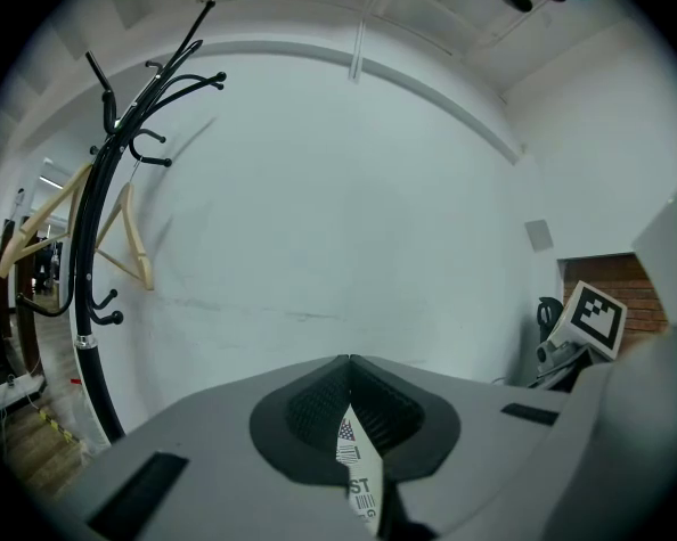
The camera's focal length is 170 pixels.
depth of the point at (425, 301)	20.7 inches.
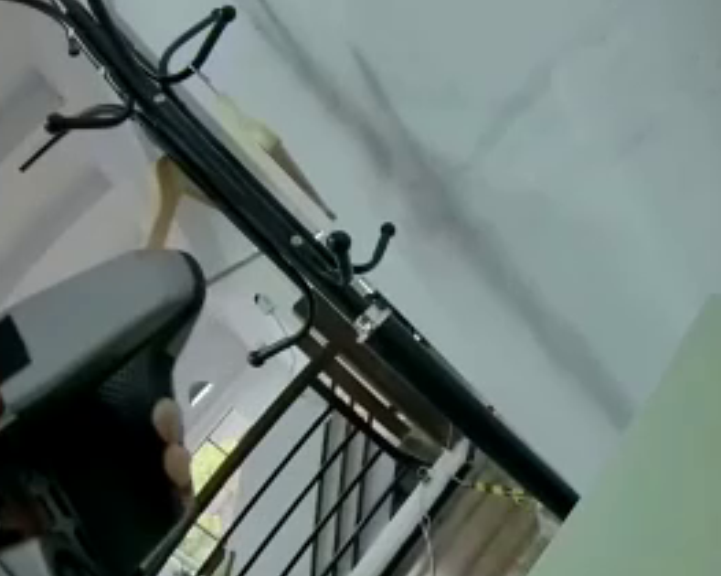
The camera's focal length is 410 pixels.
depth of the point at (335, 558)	103.4 inches.
